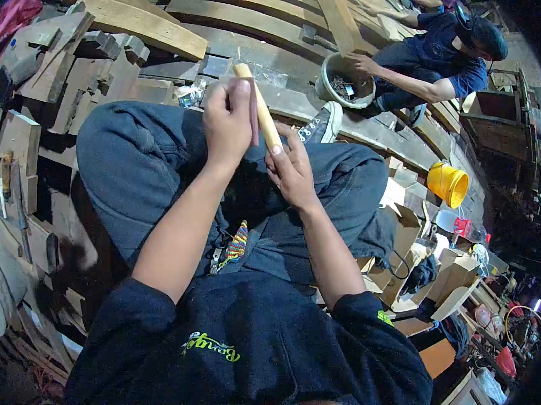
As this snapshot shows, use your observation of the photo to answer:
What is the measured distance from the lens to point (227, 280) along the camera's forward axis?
0.340m

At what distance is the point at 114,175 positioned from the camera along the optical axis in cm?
22.9

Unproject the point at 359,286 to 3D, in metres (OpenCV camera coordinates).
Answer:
(0.176, 0.160, 0.354)

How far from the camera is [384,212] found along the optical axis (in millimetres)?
533

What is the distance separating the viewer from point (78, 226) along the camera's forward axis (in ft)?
1.499

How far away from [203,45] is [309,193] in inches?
34.04

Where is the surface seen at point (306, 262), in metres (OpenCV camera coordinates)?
(0.074, 0.120, 0.405)

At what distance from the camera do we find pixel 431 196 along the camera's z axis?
1107 millimetres

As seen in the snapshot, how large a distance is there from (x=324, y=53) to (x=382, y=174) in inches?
32.70

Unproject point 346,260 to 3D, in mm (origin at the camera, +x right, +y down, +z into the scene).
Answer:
(139, 104, 349)

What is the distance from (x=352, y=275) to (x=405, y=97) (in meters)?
1.098

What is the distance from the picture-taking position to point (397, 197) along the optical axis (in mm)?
634

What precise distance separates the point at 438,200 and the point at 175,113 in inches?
65.00

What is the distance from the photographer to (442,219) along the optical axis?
74.7 centimetres

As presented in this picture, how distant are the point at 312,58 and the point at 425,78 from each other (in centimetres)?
63.1

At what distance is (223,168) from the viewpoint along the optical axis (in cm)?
26.4

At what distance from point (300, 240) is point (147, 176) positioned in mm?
298

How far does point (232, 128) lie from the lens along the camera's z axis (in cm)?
25.2
